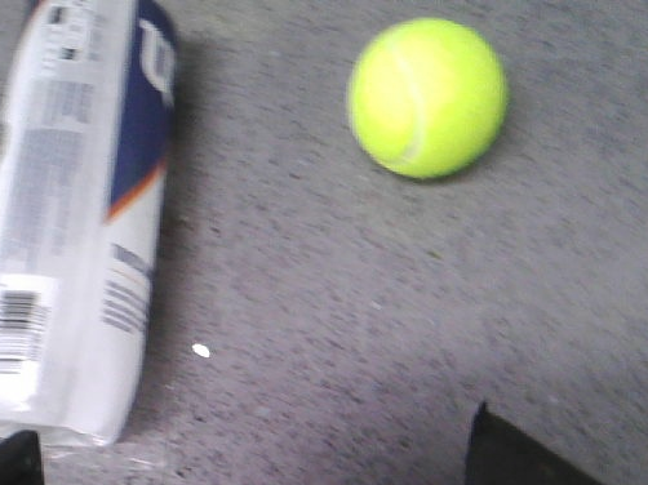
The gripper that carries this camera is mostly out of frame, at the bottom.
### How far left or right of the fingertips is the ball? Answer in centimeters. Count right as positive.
7.3

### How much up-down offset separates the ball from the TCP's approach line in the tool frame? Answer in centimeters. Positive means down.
-5.6

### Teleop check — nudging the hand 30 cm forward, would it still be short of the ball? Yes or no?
no

